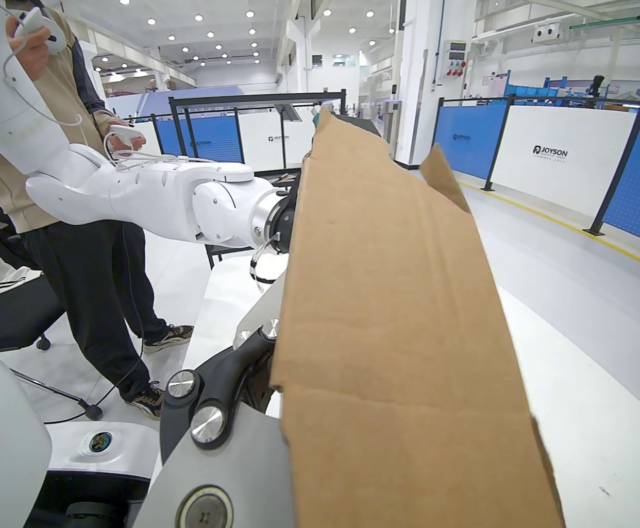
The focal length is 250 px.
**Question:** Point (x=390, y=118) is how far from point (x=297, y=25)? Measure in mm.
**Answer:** About 2702 mm, straight-line.

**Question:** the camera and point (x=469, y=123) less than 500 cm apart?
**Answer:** yes

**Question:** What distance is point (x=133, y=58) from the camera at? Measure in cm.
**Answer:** 426.7 cm.

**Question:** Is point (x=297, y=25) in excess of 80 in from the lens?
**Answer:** yes

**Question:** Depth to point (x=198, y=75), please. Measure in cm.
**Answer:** That's 484.8 cm.

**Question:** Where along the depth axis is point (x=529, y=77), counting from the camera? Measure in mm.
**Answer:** 3345 mm or so.

